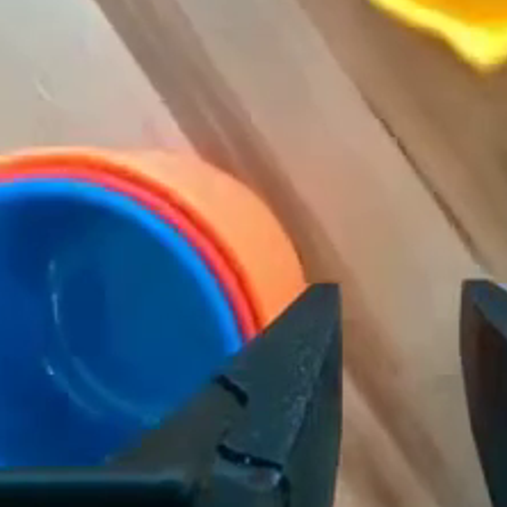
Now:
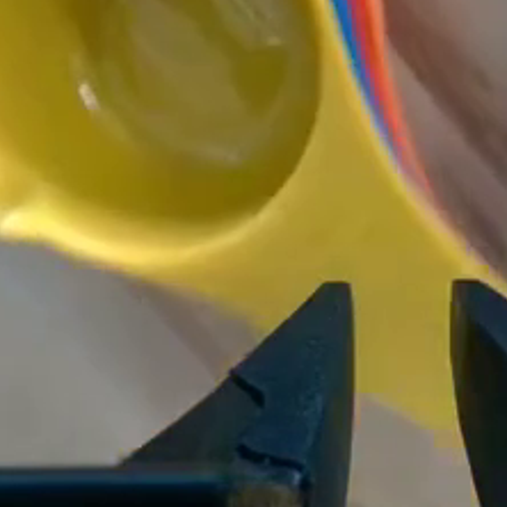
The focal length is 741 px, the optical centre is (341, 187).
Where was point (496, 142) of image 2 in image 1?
[406, 426]
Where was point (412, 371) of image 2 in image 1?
out of view
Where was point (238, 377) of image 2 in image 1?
on the gripper
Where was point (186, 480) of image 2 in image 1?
on the gripper
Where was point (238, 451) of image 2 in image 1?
on the gripper
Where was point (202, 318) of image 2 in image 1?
out of view
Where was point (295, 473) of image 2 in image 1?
on the gripper
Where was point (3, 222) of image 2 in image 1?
out of view
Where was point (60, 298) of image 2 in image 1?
out of view
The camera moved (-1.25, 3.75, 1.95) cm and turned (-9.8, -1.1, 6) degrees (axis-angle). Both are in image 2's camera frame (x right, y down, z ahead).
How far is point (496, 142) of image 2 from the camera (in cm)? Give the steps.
Match in image 1: (406, 426)
Lens distortion: small
Without the rotation = (406, 426) rotated by (9.8, 1.1, -6) degrees = (435, 284)
Parallax in y = 284 − 142 = 142 px
Pixels from centre = 284 − 187 = 97 px
Depth = (focal length × move down − pixels from centre × move ahead) ÷ parallax = (741 × 3.75 − 97 × 1.95) ÷ 142 = (2778.75 − 189.15) ÷ 142 = 2589.6 ÷ 142 = 18.2 cm
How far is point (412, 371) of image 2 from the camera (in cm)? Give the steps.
Match in image 1: out of view, so can't triangulate
Depth by eye ≈ 13.7 cm
